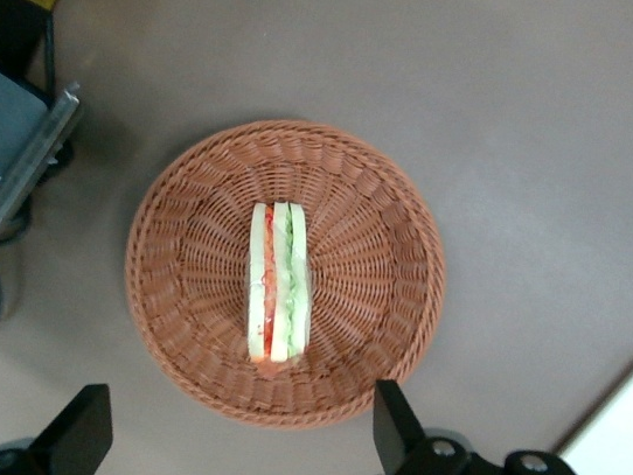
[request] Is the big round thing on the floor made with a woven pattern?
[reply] Yes, it's woven.
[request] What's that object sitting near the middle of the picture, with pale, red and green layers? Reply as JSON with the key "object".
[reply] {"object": "sandwich"}
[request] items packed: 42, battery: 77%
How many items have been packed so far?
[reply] 42 items
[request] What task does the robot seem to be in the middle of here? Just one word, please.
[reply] Grasping
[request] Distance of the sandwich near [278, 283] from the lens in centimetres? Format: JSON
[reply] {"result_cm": 37.8}
